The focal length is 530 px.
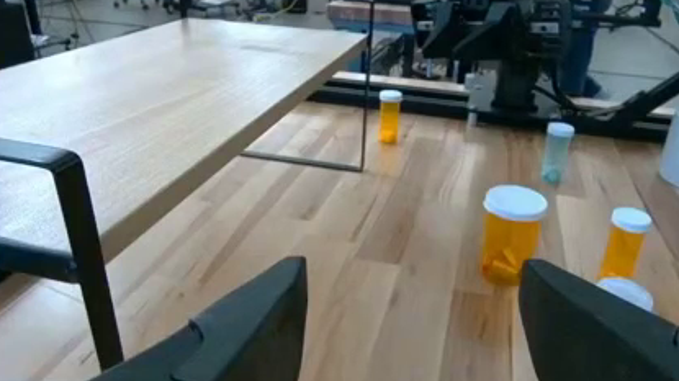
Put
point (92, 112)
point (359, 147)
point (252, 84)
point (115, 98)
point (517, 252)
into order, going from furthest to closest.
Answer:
point (359, 147) → point (517, 252) → point (252, 84) → point (115, 98) → point (92, 112)

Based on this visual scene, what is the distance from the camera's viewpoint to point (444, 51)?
0.543m

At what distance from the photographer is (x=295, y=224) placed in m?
0.476

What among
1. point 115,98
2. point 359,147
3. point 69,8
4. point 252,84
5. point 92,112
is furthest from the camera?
point 69,8

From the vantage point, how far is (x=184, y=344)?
0.069 metres

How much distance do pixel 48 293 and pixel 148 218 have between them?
0.233 m

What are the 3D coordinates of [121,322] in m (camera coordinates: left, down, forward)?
(0.143, 0.087, 0.358)

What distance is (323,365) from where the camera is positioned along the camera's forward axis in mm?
326

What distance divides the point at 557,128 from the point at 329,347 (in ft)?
1.165

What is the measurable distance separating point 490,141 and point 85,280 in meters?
0.573

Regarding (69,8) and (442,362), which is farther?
(69,8)

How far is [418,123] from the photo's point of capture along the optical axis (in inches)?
28.53

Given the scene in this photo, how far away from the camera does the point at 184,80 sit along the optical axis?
35.1cm

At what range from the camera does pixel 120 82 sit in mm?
347

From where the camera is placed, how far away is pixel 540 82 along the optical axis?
0.723 metres

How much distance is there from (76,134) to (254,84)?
122 millimetres

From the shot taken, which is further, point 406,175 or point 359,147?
point 359,147

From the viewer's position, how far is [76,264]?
16.9 centimetres

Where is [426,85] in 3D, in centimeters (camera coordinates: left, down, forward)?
(-13.8, -16.5, 83.1)

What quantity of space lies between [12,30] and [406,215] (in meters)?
2.679

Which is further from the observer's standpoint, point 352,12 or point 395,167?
point 352,12

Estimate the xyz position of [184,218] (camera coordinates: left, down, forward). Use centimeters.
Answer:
(13.7, 2.5, 48.1)

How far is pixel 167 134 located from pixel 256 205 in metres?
0.244
